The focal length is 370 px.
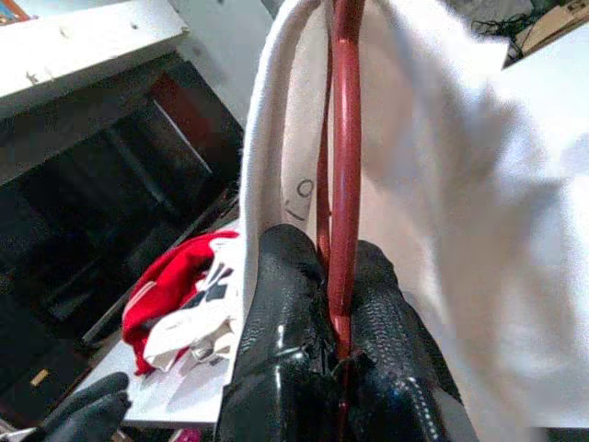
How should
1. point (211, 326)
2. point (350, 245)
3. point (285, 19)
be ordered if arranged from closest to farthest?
point (350, 245) → point (285, 19) → point (211, 326)

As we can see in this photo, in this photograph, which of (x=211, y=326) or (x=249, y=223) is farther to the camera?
(x=211, y=326)

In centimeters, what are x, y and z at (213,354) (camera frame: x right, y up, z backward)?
(-11.2, -18.7, -50.7)

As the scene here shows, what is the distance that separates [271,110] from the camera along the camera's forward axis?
100mm

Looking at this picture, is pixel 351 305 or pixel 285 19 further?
pixel 285 19

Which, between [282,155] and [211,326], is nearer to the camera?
[282,155]

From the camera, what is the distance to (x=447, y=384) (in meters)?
0.060

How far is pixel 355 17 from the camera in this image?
0.240 ft

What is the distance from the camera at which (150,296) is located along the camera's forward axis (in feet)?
2.174

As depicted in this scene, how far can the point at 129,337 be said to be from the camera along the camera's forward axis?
660 mm

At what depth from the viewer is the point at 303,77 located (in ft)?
0.346

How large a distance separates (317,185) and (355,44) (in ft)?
0.146

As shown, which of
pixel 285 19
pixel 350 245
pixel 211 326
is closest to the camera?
pixel 350 245

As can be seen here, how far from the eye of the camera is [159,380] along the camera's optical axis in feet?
2.105

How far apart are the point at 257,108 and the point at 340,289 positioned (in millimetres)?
56

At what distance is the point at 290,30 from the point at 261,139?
28 mm

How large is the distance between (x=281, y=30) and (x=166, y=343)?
0.520 m

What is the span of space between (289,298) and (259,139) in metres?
0.052

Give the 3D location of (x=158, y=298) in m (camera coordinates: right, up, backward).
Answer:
(-0.245, -0.146, -0.664)

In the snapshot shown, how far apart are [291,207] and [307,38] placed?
4.7 cm

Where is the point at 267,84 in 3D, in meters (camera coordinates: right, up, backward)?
(-0.007, 0.035, -0.097)

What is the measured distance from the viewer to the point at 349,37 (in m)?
0.073

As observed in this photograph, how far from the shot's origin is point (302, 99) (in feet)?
0.352
